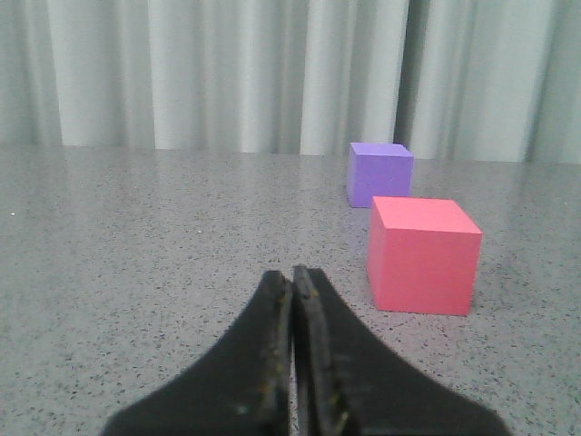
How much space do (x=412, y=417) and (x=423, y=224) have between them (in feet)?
0.783

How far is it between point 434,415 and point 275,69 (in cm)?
67.1

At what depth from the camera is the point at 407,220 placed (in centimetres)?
29.4

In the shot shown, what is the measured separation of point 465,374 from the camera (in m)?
0.245

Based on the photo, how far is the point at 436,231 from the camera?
0.917 feet

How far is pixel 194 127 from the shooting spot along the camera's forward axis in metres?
0.719

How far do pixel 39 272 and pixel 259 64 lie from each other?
0.445 m

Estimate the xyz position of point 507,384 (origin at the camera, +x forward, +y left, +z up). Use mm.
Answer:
(239, -115, -99)

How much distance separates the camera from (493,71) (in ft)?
2.256

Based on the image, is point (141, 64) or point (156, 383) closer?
point (156, 383)

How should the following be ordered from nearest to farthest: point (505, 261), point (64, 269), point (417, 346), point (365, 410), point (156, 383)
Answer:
point (365, 410), point (156, 383), point (417, 346), point (64, 269), point (505, 261)

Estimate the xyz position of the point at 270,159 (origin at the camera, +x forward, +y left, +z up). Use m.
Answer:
(0.678, 0.032, 0.059)

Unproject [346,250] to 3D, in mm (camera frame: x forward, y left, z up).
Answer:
(386, -48, -46)

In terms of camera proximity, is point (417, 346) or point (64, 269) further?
point (64, 269)

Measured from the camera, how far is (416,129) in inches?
28.05

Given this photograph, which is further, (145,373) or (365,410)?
(145,373)

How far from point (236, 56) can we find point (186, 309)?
47.5cm

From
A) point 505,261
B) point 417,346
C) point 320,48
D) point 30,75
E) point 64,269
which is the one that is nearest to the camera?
point 417,346

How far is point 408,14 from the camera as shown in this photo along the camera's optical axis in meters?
0.664

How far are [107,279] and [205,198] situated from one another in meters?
0.187

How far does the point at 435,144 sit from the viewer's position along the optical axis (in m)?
0.720

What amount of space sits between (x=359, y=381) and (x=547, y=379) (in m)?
0.230

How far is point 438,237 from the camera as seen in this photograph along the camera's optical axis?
0.920ft
